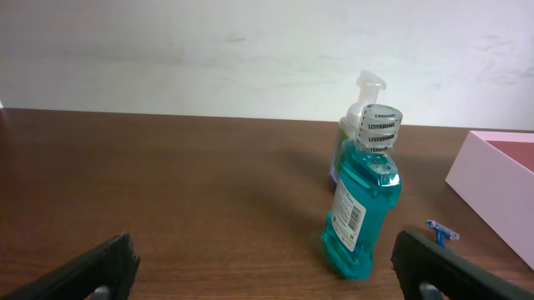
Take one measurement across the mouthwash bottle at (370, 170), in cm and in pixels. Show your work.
True size ≈ 17.3 cm
Edges: (347, 279), (384, 106)
Size in the image = √((384 − 347)² + (279 − 106)²) = 177 px
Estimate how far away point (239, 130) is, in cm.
56.8
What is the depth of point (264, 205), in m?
0.370
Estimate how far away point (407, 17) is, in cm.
52.8
